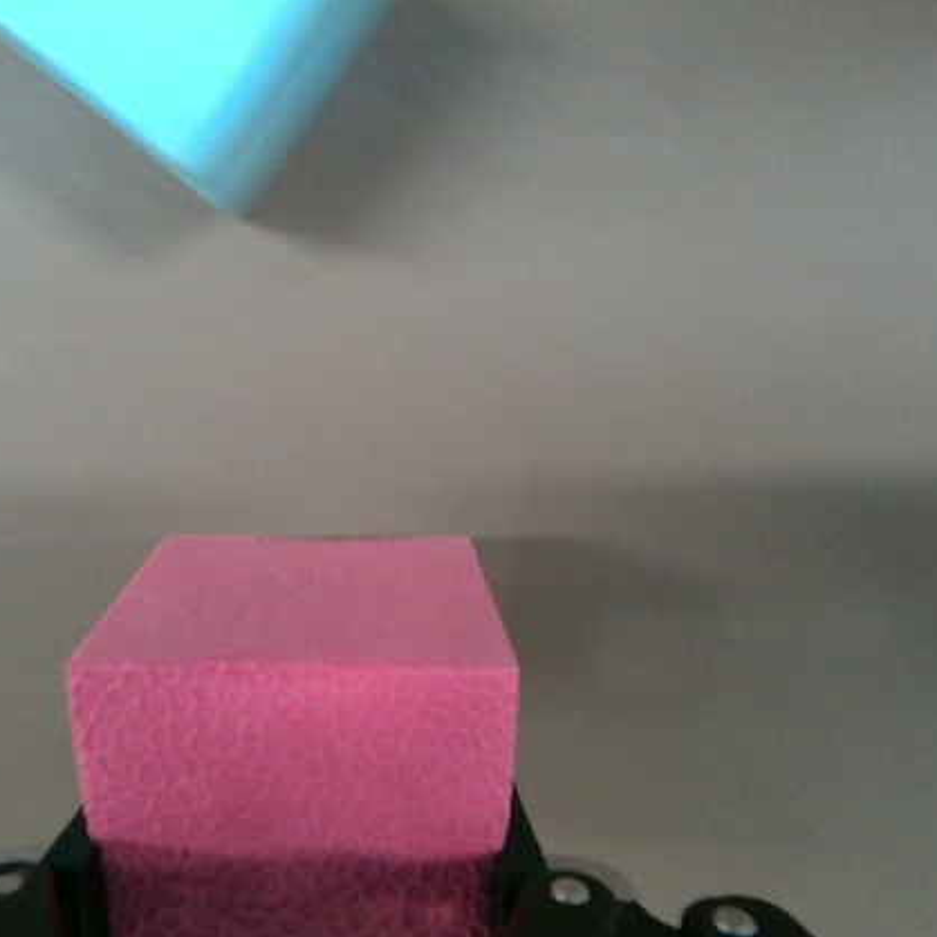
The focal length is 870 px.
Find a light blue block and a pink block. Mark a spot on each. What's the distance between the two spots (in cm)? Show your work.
Light blue block: at (211, 57), depth ≈ 14.0 cm
Pink block: at (297, 707), depth ≈ 11.4 cm
Difference across the image ≈ 10.0 cm
Depth difference = 14.0 − 11.4 = 2.6 cm
Distance = √(difference across the image² + depth difference²) = √(10.0² + 2.6²) = 10.3 cm
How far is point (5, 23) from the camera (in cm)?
13.9
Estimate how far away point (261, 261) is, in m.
0.203
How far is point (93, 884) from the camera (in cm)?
12.5
